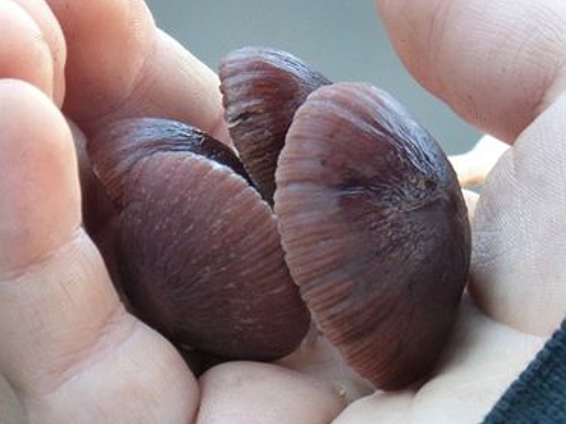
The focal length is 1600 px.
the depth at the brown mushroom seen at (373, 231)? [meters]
0.187
